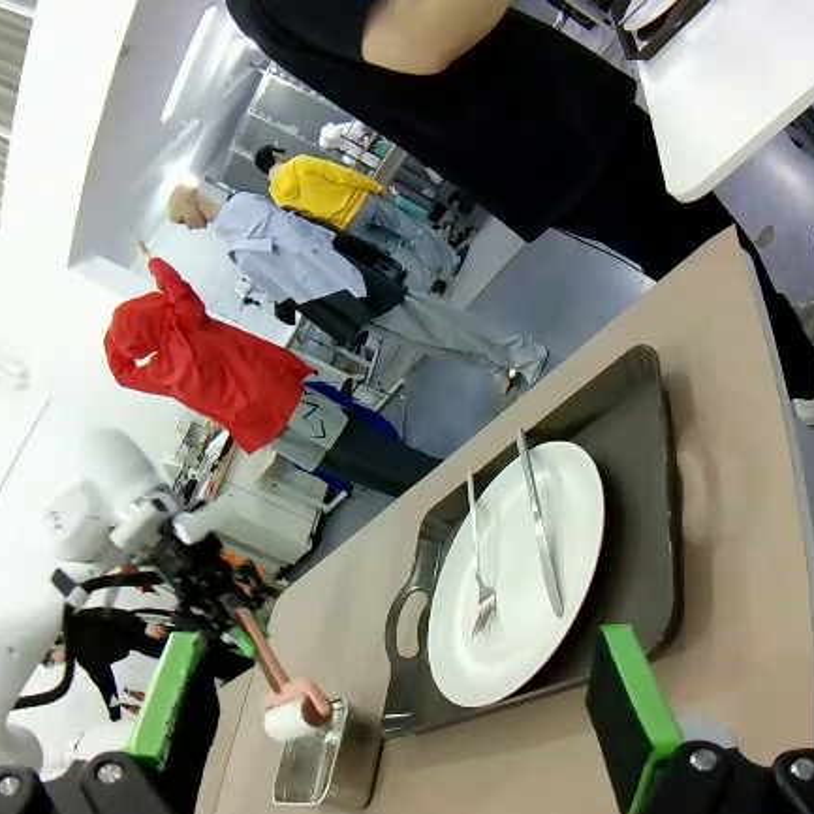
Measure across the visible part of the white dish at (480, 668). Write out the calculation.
Real size ~ 25.3 cm
Edges: (453, 702), (580, 448)
Size in the image = sqrt((580 - 453)**2 + (702 - 448)**2) = 284 px
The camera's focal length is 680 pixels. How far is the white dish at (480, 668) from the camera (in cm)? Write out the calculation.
Depth = focal length * real size / size in the image = 680 * 25.3 / 284 = 60.6 cm
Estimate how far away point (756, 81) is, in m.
0.65
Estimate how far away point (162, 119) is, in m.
3.82
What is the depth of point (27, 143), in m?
3.22
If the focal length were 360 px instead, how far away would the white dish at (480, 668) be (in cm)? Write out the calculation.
Depth = focal length * real size / size in the image = 360 * 25.3 / 284 = 32.1 cm
